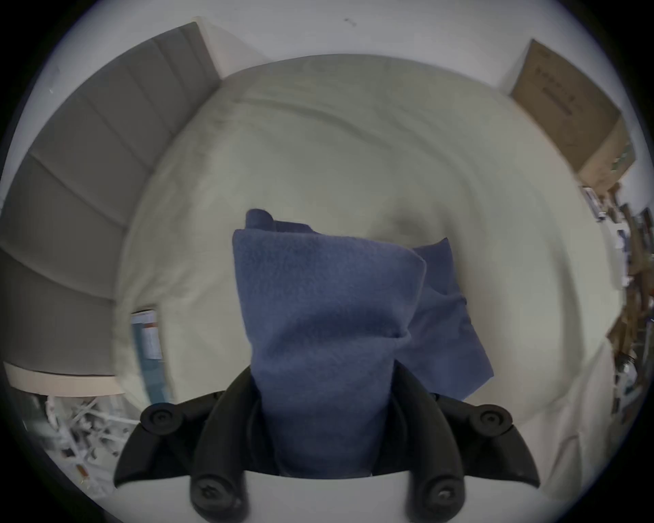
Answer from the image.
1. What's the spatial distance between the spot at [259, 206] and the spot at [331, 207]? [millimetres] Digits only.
100
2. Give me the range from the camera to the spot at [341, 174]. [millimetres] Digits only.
254
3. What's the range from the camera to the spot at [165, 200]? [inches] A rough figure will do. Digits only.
11
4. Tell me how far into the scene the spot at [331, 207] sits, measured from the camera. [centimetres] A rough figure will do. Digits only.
24
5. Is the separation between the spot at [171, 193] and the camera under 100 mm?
No.
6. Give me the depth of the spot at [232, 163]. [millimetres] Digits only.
287
